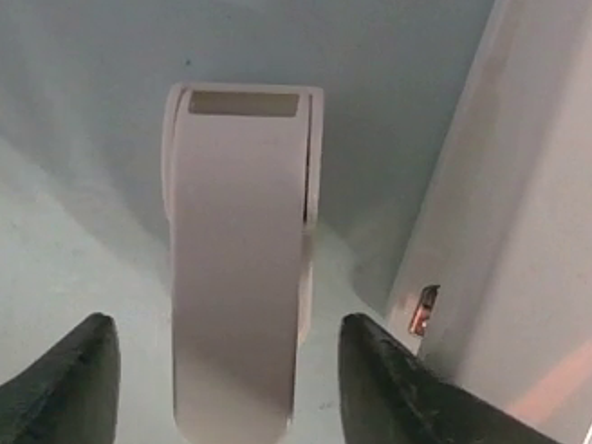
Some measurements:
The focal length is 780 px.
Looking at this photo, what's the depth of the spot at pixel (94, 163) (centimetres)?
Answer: About 15.9 cm
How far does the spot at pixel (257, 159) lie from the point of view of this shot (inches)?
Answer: About 4.8 in
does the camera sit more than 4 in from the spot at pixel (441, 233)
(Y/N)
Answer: Y
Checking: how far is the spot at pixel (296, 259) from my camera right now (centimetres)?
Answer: About 12.5 cm
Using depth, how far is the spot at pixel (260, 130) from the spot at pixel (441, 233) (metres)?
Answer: About 0.051 m
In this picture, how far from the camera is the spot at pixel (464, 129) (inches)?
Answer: About 5.9 in
